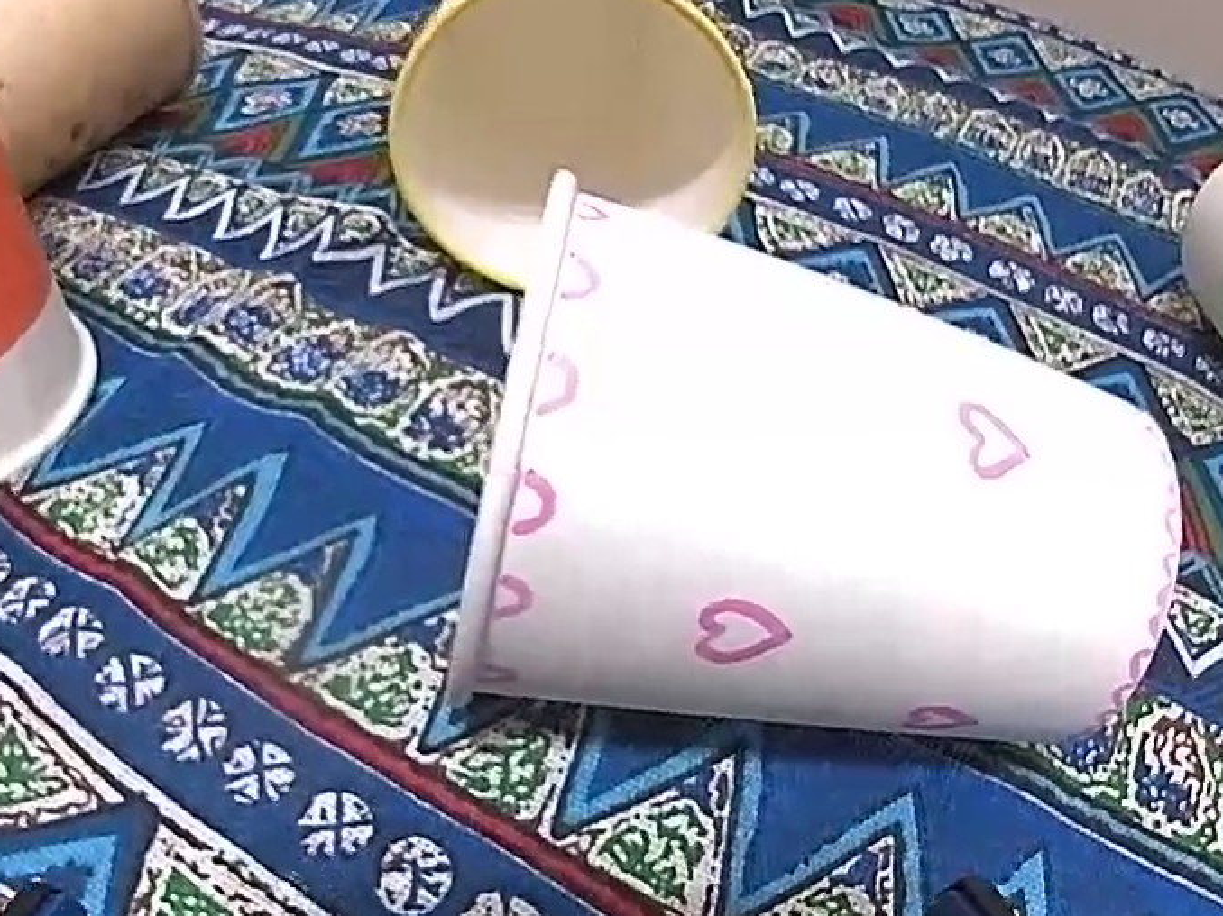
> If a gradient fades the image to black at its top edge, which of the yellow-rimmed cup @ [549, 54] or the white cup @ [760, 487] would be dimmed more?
the yellow-rimmed cup
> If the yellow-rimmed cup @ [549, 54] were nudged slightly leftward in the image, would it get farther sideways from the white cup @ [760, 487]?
yes
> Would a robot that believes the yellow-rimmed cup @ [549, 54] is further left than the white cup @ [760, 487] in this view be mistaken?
no
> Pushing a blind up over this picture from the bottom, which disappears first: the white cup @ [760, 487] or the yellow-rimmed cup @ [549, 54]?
the white cup
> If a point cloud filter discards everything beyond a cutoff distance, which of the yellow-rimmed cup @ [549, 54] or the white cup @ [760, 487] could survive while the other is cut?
the white cup
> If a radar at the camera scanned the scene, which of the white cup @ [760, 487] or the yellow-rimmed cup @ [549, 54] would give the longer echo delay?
the yellow-rimmed cup
